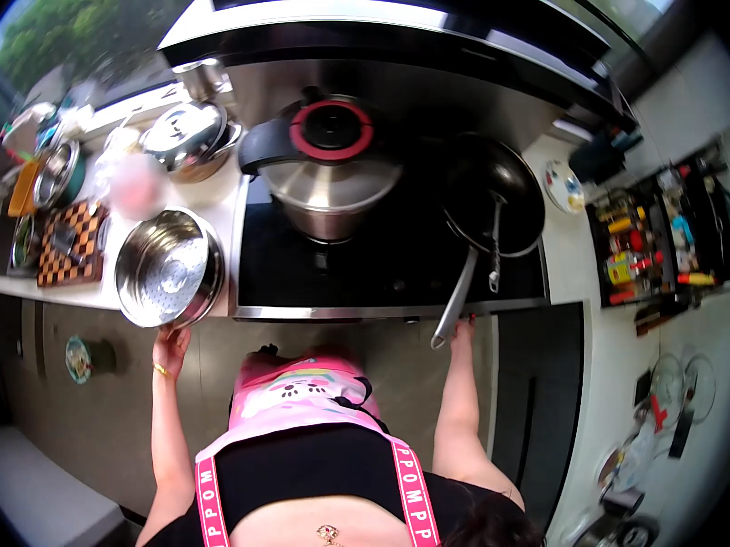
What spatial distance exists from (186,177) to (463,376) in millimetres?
785

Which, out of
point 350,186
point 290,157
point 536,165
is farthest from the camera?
point 536,165

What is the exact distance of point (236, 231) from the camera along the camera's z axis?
62.4 cm

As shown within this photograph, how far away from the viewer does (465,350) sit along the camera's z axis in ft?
1.81

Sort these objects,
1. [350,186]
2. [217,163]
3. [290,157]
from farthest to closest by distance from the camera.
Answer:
[217,163], [350,186], [290,157]

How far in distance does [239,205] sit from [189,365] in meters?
0.99

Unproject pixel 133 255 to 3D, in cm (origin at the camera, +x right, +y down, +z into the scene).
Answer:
(-49.3, -3.4, 44.6)

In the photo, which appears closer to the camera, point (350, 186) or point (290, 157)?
point (290, 157)

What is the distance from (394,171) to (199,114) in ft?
1.72

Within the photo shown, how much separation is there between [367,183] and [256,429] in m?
0.40

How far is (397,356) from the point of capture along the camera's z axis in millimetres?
1195

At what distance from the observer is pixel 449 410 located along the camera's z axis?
437 mm

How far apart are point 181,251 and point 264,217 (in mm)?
222

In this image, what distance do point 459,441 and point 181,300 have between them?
551mm

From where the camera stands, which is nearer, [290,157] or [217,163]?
[290,157]

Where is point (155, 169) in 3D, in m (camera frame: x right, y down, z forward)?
(-0.517, -0.256, 0.517)

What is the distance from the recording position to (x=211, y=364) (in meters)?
1.16

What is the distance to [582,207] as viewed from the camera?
0.73 m

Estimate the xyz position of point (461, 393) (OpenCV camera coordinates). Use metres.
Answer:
(0.178, 0.222, 0.460)

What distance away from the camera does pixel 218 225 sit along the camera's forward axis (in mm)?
629

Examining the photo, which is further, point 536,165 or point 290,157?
point 536,165

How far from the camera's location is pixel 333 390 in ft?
1.55

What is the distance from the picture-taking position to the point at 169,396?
381mm
